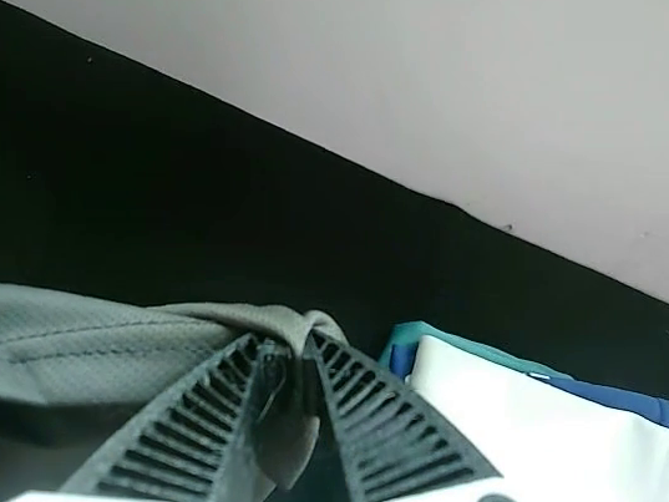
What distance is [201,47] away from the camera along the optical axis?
37.8 centimetres

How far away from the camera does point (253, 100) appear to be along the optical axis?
1.317ft

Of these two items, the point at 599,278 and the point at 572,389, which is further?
the point at 599,278

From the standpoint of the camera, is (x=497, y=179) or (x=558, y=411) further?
(x=497, y=179)

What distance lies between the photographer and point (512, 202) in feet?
1.384

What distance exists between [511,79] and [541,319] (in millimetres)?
173

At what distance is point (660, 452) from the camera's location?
1.033ft

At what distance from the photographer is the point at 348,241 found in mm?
391

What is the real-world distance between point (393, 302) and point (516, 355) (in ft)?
0.305

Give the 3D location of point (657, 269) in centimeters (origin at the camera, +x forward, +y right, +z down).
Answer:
(44.3, 24.7, 1.4)

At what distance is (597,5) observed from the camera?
299mm

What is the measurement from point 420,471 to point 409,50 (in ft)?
0.980

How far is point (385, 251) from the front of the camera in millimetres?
397

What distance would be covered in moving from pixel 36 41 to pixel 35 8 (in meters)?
0.028

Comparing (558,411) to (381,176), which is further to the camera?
(381,176)

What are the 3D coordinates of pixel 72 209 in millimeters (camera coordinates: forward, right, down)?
(334, -156, -25)

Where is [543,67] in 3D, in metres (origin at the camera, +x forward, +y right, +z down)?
(0.328, 0.120, -0.105)

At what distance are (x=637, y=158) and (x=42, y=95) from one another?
0.380 metres

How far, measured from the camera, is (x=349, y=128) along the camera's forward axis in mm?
401

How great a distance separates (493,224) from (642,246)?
10.6 cm

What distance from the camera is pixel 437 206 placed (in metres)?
0.427
